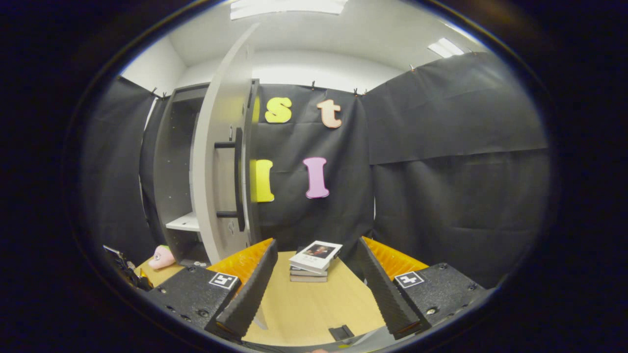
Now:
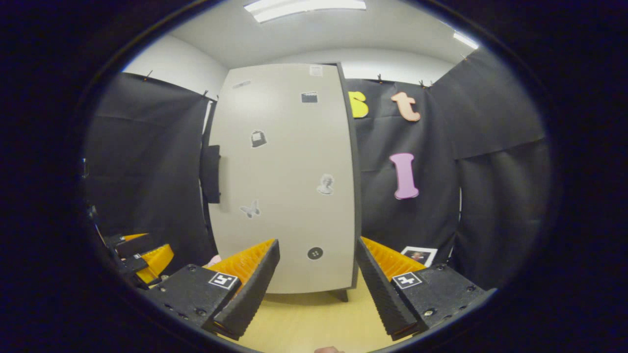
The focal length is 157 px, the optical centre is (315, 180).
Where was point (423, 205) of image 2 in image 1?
[335, 204]
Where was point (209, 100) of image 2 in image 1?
[155, 97]
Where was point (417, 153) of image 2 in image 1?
[331, 158]
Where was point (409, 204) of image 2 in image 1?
[321, 203]
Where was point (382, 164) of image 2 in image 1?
[296, 166]
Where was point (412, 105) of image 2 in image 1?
[336, 112]
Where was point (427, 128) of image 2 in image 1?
[346, 134]
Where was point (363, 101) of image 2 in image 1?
[288, 107]
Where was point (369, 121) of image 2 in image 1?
[289, 126]
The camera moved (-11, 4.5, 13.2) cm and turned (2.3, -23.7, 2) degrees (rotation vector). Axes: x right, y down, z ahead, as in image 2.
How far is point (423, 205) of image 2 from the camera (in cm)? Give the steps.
Same point in image 1: (335, 204)
Lens distortion: too large to triangulate
Depth by eye ≈ 81.0 cm
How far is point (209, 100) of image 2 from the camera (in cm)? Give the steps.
Same point in image 1: (155, 97)
Lens distortion: too large to triangulate
Depth by eye ≈ 94.4 cm
